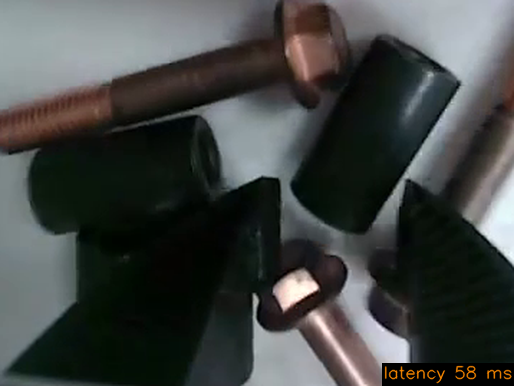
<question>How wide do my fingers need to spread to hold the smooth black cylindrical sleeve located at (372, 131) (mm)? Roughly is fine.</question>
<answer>19 millimetres.</answer>
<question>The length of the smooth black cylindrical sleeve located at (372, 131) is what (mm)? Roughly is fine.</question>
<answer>39 millimetres.</answer>
